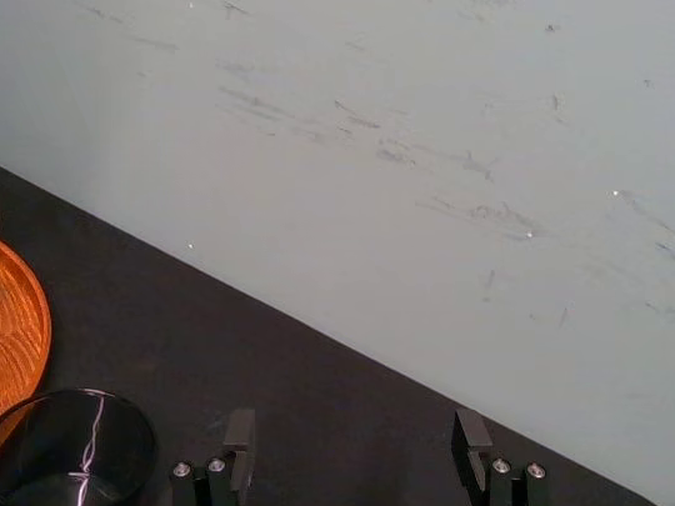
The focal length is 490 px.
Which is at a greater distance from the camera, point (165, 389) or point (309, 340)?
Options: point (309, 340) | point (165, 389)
point (309, 340)
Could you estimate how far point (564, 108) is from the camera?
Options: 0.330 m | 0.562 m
0.330 m
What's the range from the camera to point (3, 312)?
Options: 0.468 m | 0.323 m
0.323 m
